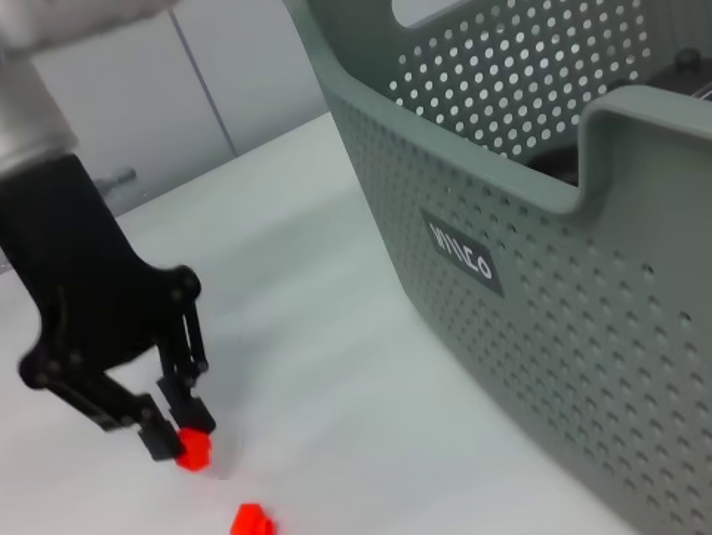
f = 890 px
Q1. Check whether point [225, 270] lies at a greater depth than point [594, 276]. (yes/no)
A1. Yes.

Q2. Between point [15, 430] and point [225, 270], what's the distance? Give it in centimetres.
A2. 16.3 cm.

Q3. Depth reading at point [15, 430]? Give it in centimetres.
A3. 53.2 cm.

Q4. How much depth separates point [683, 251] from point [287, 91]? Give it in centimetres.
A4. 55.8 cm.

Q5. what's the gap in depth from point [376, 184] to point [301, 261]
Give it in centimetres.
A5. 16.7 cm.

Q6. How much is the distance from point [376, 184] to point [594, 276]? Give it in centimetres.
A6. 17.6 cm.

